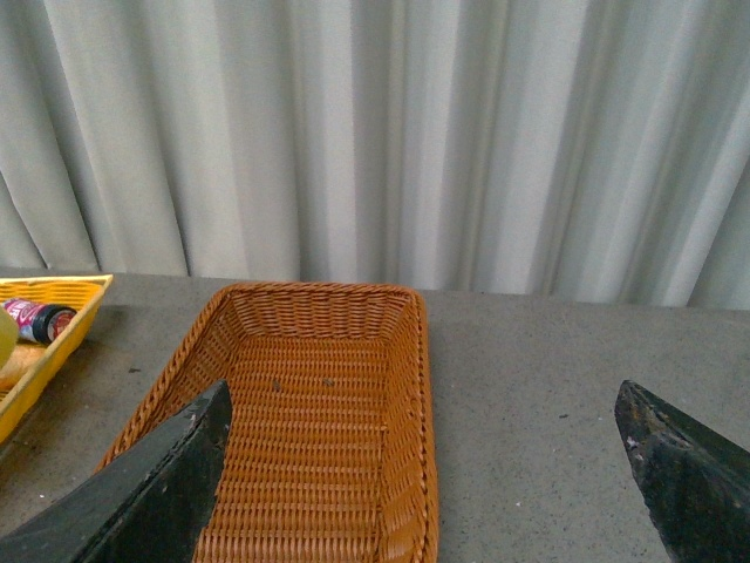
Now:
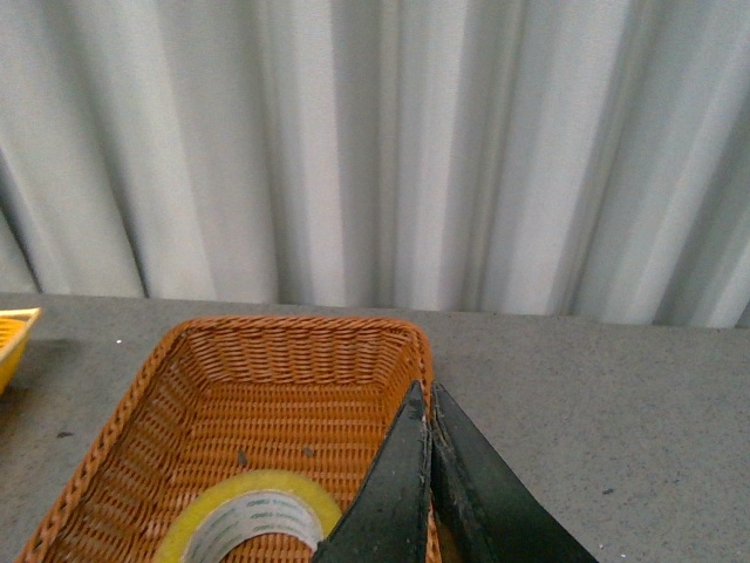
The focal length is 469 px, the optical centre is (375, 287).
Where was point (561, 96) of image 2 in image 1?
[533, 111]
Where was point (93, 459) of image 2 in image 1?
[169, 372]
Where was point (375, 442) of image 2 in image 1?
[380, 378]
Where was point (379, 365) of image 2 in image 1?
[384, 323]
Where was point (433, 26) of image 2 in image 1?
[430, 55]
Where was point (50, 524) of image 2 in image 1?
[145, 408]
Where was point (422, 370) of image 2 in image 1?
[419, 322]
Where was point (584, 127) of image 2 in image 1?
[551, 135]
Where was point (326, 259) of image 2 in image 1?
[342, 244]
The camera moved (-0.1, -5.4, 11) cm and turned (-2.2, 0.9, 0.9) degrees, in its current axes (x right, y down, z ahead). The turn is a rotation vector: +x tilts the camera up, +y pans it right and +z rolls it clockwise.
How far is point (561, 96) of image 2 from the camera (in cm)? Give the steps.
Match in image 1: (533, 111)
Lens distortion: small
Corrected for the turn = (533, 111) rotated by (2.2, -0.9, -0.9) degrees = (524, 89)
Parallax in x = 524 − 561 = -37 px
Pixels from centre = 524 − 375 = 149 px
Depth = (focal length × move right − pixels from centre × move ahead) ÷ parallax = (469 × (-0.1) − 149 × 11) ÷ (-37) = (-46.9 − 1639) ÷ (-37) = -1685.9 ÷ (-37) = 45.6 cm
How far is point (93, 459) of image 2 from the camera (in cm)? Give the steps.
Match in image 1: (169, 372)
Lens distortion: small
Corrected for the turn = (169, 372) rotated by (2.2, -0.9, -0.9) degrees = (163, 357)
Parallax in y = 357 − 459 = -102 px
Pixels from centre = 357 − 287 = 70 px
Depth = (focal length × move down − pixels from centre × move ahead) ÷ parallax = (469 × (-5.4) − 70 × 11) ÷ (-102) = (-2532.6 − 770) ÷ (-102) = -3302.6 ÷ (-102) = 32.4 cm
